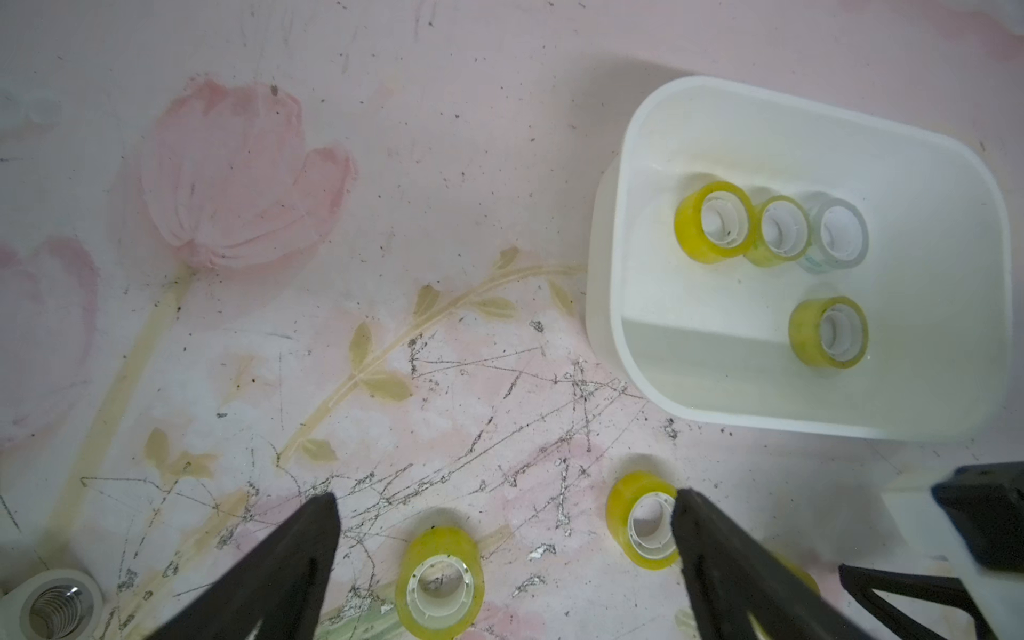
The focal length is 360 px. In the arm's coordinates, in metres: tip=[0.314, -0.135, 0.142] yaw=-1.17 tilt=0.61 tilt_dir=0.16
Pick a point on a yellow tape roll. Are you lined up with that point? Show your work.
Yellow tape roll: at (435, 616)
Where the gripper would land if it went straight down: (472, 427)
Offset right in the image ≈ -0.020 m
Offset up in the image ≈ -0.089 m
Image right, in the arm's axes = (cos(yaw), sin(yaw)) = (cos(-1.17), sin(-1.17)) = (0.390, -0.921)
Image up, in the arm's axes = (-sin(yaw), cos(yaw)) = (0.921, 0.390)
Move = offset right × image right + offset up × image up = -0.020 × (0.390, -0.921) + (-0.089) × (0.921, 0.390) = (-0.090, -0.016) m
New position = tip + move = (0.314, -0.135) + (-0.090, -0.016) = (0.224, -0.151) m
Distance to move = √((-0.090)² + (-0.016)²) = 0.091 m
Lined up (within 0.02 m)? 0.091 ≥ 0.02, so no
